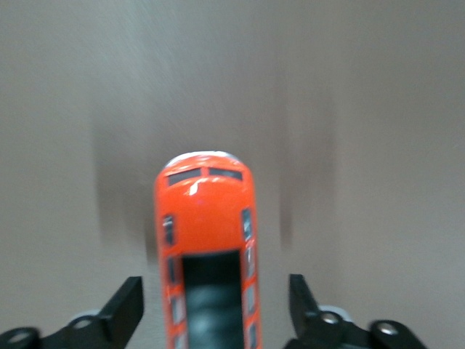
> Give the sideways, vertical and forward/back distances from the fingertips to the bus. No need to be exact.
0 centimeters to the left, 6 centimeters up and 3 centimeters back to reach the bus.
